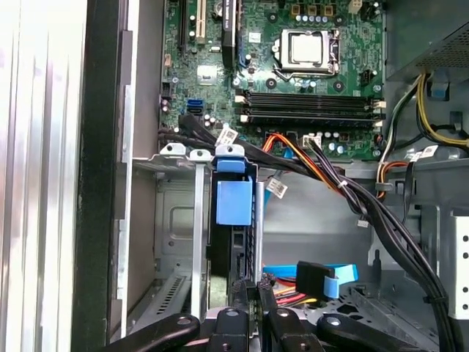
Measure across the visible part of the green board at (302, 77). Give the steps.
Actual span ≈ 24.2 cm
Opposite edges: (163, 72), (381, 81)
Span in pixels = sqrt((381 - 163)^2 + (81 - 72)^2) = 218 px
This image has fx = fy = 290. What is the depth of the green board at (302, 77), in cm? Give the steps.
Depth = focal length * actual span / span in pixels = 290 * 24.2 / 218 = 32.2 cm
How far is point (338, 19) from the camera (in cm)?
32.2
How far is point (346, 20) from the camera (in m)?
0.323
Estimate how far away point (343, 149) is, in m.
0.311
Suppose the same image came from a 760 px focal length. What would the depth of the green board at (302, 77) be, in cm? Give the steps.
Depth = focal length * actual span / span in pixels = 760 * 24.2 / 218 = 84.4 cm
